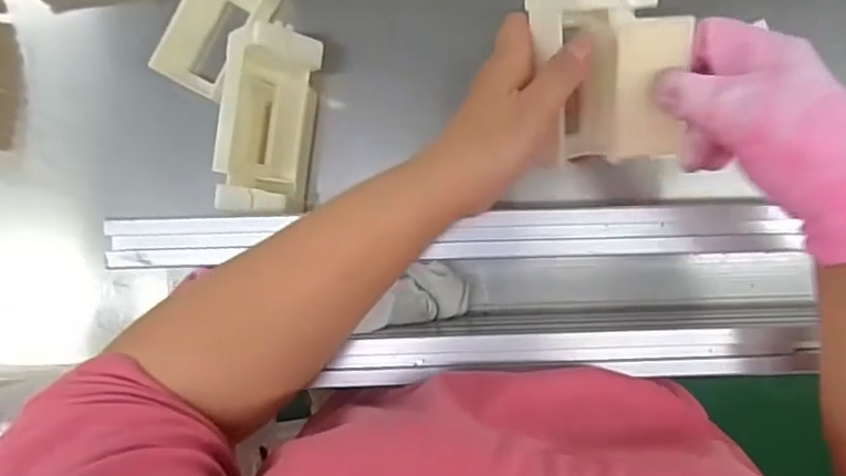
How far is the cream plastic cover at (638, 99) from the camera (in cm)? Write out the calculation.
Edge pixels: (655, 16), (655, 159)
Physical span ≈ 7.3 cm
Span in pixels = 159 - 16 = 143 px
Focal length ≈ 640 px
Distance = focal length · physical span / span in pixels = 640 · 7.3 / 143 = 32.7 cm
